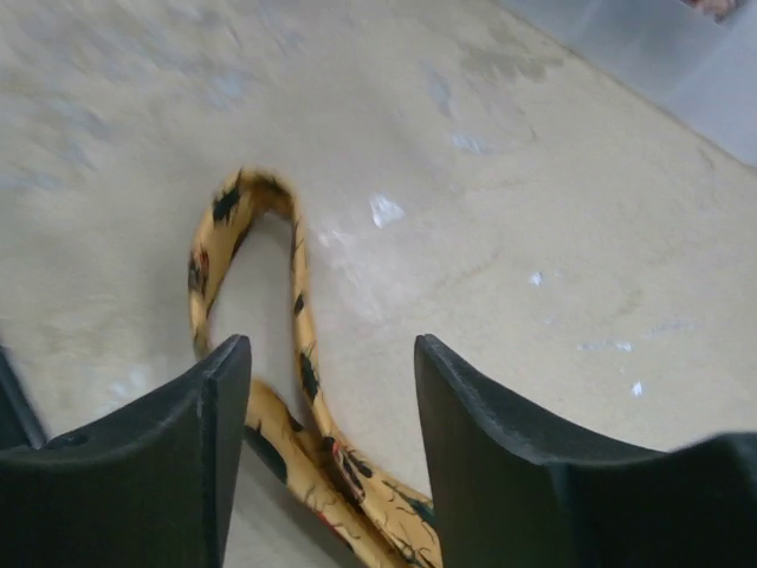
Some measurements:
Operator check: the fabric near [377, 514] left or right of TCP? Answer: Right for the fabric.
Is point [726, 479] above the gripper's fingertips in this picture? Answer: No.
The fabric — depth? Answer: 186 mm, roughly.
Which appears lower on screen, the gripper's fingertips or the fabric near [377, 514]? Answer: The fabric near [377, 514] is lower in the photo.
